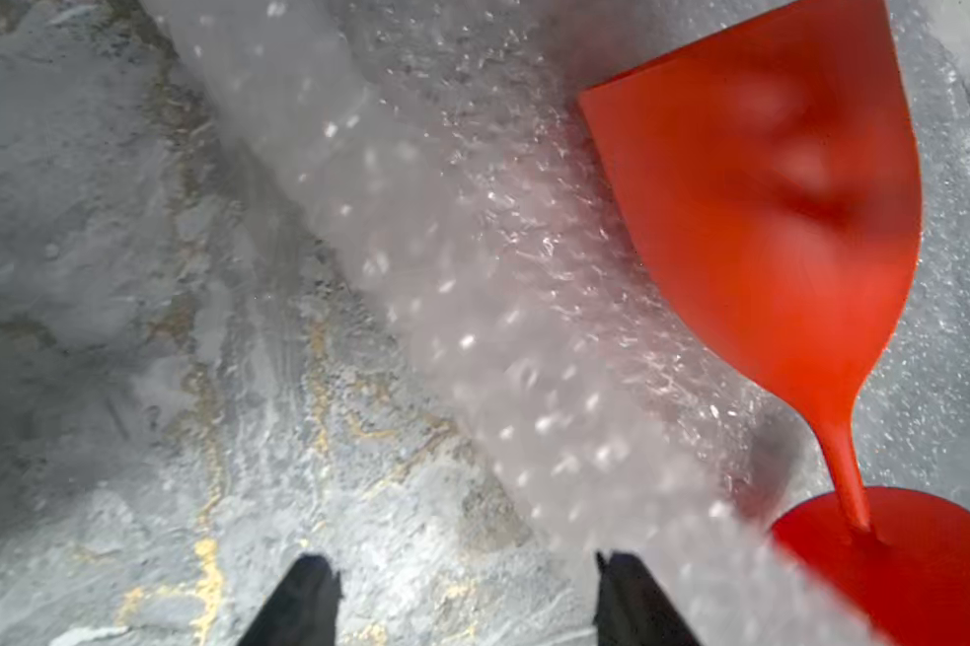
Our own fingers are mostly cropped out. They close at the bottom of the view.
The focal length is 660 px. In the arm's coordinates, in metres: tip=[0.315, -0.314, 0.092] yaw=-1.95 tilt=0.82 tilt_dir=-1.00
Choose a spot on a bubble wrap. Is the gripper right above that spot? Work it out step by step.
Bubble wrap: pixel (392, 43)
Spot straight below the gripper: (305, 505)
Gap right in the picture: about 0.017 m
Gap up in the picture: about 0.113 m
Picture right, in the arm's axes = (cos(yaw), sin(yaw)) = (cos(-1.95), sin(-1.95)) = (-0.370, -0.929)
Picture up, in the arm's axes = (-sin(yaw), cos(yaw)) = (0.929, -0.370)
Move = gap right * picture right + gap up * picture up = 0.017 * (-0.370, -0.929) + 0.113 * (0.929, -0.370) = (0.099, -0.058) m
Goal = tip + move = (0.315, -0.314) + (0.099, -0.058) = (0.414, -0.372) m
Length of the move = sqrt(0.099^2 + (-0.058)^2) = 0.115 m
Lined up (within 0.02 m)? 0.115 >= 0.02, so no
